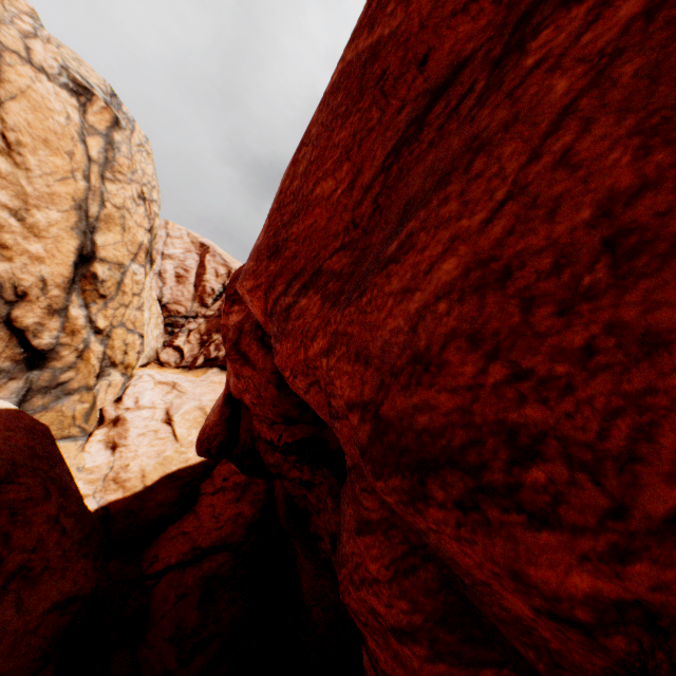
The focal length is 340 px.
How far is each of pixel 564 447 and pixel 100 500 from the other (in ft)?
66.9

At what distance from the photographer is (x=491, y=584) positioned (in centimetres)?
158

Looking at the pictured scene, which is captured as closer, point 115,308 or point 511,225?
point 511,225

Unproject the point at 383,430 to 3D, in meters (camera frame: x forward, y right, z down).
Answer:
(2.00, 0.27, 0.55)

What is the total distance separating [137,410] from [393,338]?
825 inches

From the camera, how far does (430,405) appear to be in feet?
5.61

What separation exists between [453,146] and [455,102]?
1.55 ft

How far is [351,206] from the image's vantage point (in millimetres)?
3025

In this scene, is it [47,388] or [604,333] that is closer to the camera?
[604,333]

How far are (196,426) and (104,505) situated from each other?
5.57m

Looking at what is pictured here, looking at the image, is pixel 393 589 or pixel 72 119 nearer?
pixel 393 589

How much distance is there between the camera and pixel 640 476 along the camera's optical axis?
1.16 meters

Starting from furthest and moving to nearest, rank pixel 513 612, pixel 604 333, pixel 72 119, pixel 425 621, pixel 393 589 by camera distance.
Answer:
pixel 72 119, pixel 393 589, pixel 425 621, pixel 513 612, pixel 604 333

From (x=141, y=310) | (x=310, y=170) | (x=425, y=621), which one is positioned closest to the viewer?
(x=425, y=621)

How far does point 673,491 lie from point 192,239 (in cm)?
4524

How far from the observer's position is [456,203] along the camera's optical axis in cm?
190

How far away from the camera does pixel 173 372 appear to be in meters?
23.7

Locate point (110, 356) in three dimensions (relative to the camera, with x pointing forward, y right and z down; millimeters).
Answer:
(18938, -12753, 1036)

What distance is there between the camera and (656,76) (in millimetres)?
1428

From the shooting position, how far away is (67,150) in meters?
15.1

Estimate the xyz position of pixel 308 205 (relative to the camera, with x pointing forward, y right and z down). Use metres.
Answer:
(3.44, -0.30, -1.35)

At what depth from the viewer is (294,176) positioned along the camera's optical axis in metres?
3.84

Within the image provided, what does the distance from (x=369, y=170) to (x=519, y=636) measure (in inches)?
125
